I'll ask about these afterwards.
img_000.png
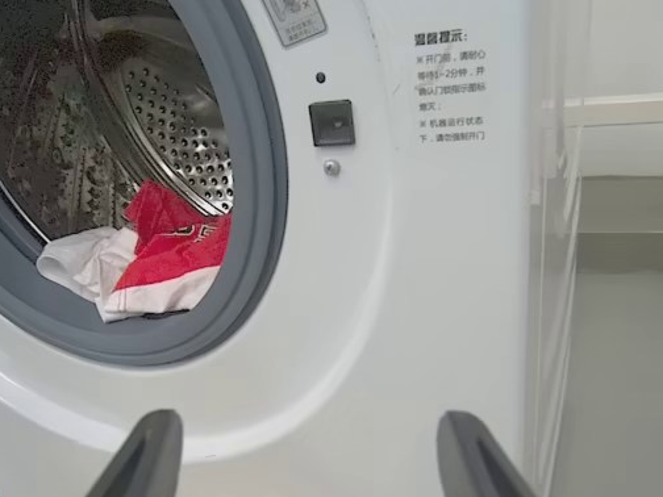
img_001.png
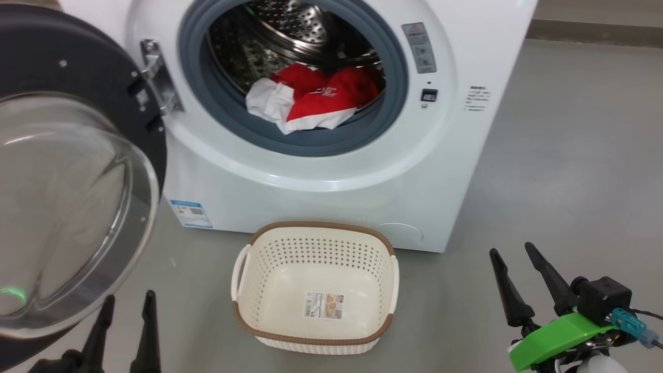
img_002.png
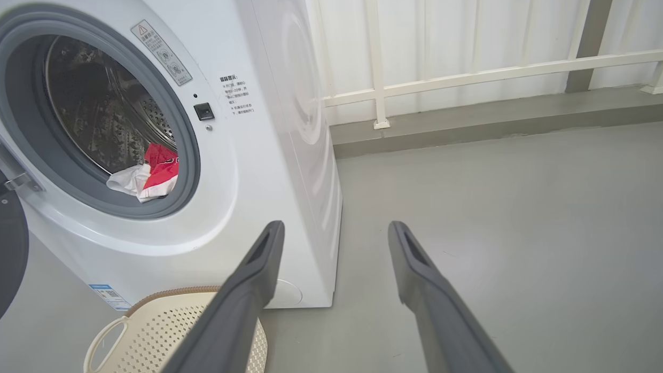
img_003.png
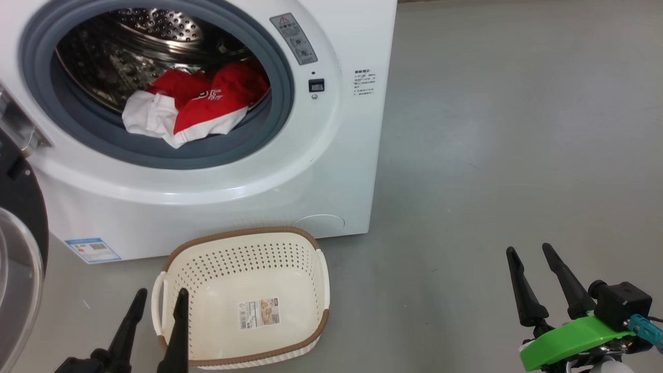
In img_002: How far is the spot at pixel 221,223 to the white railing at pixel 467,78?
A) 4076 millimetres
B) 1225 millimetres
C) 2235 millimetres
B

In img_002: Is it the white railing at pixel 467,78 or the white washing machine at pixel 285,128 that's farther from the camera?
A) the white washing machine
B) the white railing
B

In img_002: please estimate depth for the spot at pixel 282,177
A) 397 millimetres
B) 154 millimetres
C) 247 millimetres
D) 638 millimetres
A

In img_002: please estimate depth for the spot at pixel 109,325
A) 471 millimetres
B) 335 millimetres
A

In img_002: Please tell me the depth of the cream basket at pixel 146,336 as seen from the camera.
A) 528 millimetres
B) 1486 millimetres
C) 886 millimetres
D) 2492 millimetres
A

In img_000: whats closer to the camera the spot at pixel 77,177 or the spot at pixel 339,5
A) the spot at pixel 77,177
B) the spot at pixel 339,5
B

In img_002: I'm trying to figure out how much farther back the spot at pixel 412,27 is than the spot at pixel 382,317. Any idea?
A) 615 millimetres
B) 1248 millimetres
A

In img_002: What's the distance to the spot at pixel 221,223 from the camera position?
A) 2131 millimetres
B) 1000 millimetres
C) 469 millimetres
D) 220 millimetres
C

